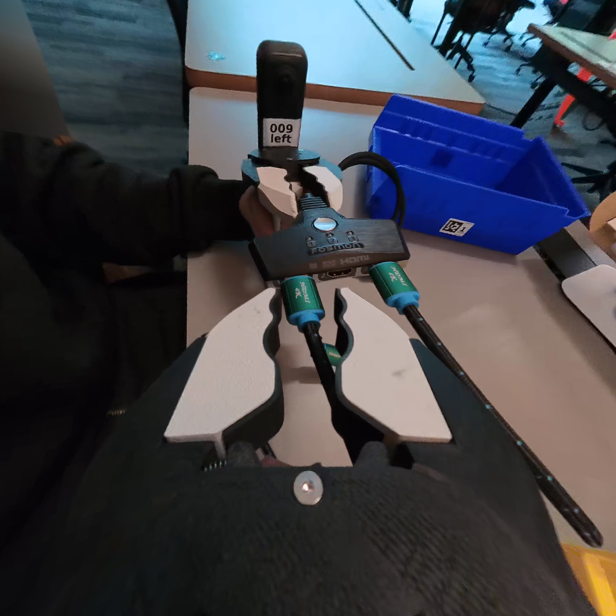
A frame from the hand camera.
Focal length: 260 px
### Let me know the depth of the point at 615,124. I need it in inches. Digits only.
51.1

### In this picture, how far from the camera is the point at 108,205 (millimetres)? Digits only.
286

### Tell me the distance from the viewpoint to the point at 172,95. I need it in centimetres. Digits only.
182.8

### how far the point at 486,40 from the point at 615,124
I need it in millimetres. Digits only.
4103

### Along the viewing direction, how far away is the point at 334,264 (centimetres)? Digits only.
14.8

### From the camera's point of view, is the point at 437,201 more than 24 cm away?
Yes.

